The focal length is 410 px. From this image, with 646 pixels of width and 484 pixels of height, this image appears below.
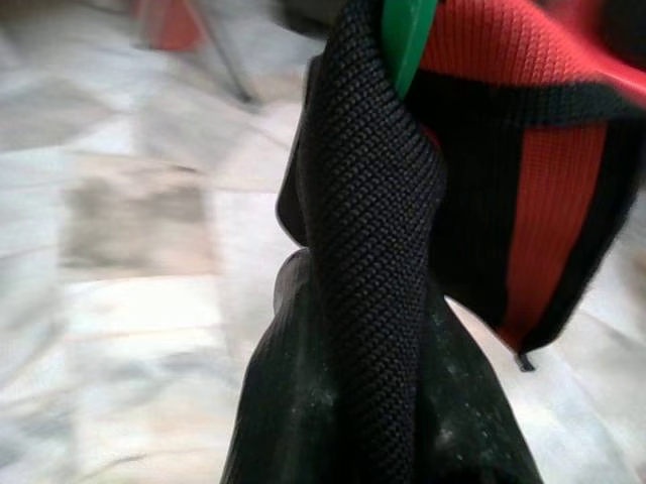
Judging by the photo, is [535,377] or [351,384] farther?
[535,377]

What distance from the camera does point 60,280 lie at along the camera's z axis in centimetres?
77.6

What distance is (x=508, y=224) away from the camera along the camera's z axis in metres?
0.085

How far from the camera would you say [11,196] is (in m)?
0.840

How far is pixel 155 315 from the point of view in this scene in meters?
0.760

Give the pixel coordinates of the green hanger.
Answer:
(409, 41)

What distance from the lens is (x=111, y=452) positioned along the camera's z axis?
2.076 feet

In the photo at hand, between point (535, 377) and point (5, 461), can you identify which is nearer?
point (5, 461)

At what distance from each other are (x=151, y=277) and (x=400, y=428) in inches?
32.08

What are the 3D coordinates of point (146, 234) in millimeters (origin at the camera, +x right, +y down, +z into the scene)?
(-365, -15, 828)

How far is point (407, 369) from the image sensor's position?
5.5cm

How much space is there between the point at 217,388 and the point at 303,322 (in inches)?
28.01

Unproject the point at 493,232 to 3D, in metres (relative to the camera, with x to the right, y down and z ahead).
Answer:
(0.036, -0.002, 0.088)

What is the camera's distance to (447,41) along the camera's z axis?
0.197 ft

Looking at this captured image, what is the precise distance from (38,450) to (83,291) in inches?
10.62

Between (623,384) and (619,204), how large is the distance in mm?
942

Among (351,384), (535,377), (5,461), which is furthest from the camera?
(535,377)

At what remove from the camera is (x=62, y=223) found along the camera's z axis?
2.702 feet
